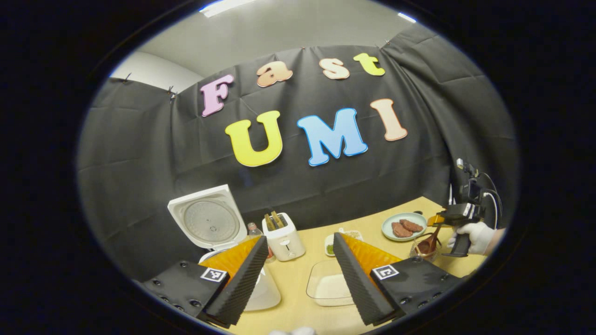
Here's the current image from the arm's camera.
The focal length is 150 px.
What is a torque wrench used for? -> It is used to tighten a bolt or nut to a specific torque.
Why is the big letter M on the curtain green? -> It isn't green; it's blue.
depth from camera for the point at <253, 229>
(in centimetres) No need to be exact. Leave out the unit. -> 56
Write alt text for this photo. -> Fisheye view of a gripper over a table with a toaster and food, in front of a black curtain with colorful letters spelling "Fast UMI".
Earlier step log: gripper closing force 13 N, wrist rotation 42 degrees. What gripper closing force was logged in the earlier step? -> 13 N
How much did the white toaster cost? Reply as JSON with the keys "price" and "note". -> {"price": null, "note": "The photo can't show what the toaster cost."}
